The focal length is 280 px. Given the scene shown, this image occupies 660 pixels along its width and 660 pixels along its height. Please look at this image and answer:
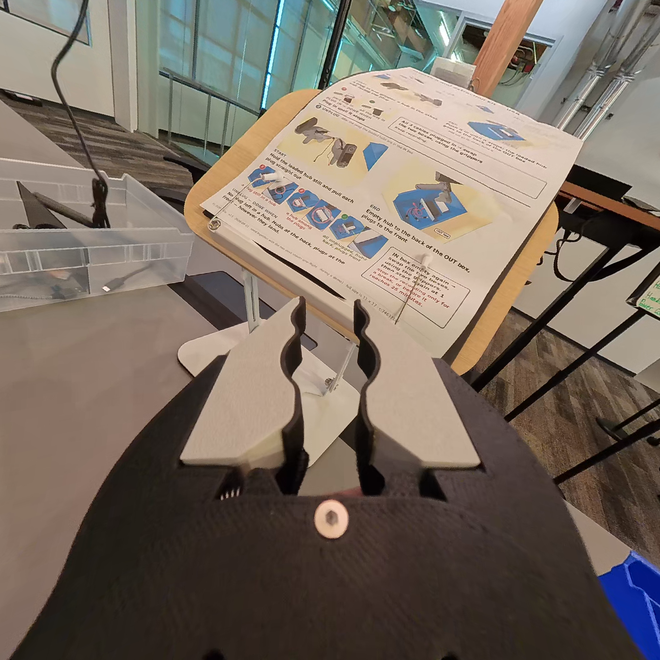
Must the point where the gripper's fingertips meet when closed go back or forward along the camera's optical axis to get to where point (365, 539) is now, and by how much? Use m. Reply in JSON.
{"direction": "back", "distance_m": 0.105}

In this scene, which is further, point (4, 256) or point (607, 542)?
point (607, 542)

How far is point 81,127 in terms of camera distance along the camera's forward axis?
10.712 feet

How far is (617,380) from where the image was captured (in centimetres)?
320.2

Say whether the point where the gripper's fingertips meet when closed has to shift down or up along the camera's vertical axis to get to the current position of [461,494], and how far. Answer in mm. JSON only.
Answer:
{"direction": "down", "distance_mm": 49}

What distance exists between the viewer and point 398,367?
90mm

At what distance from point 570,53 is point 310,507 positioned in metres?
4.152

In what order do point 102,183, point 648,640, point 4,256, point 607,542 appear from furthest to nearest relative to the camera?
point 607,542
point 102,183
point 4,256
point 648,640

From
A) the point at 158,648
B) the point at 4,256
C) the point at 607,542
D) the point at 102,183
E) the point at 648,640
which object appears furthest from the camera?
the point at 607,542

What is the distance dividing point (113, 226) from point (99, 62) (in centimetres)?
524.1

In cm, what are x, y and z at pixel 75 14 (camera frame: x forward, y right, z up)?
(326.9, -301.0, 372.0)

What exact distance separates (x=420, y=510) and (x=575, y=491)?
2164mm

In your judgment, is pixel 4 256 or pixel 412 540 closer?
pixel 412 540

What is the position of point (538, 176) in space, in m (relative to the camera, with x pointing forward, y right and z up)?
(0.276, 0.208, 0.153)

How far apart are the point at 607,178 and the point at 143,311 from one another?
1538 millimetres

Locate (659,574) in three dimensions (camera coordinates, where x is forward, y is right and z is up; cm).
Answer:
(23.1, 27.5, -20.3)

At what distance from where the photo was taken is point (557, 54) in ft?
8.351

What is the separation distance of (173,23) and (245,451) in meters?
5.870

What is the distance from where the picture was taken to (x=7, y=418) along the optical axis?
0.238 meters

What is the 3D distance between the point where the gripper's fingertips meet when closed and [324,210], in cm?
16.8

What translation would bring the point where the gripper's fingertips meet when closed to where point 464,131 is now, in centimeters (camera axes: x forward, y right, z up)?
(15.9, 15.1, 20.8)

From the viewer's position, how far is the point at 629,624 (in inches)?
8.02

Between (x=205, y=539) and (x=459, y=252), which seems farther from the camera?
(x=459, y=252)

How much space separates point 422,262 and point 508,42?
2564 mm

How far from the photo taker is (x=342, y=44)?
4687mm

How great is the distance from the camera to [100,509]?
0.177 feet

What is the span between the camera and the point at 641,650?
189 mm
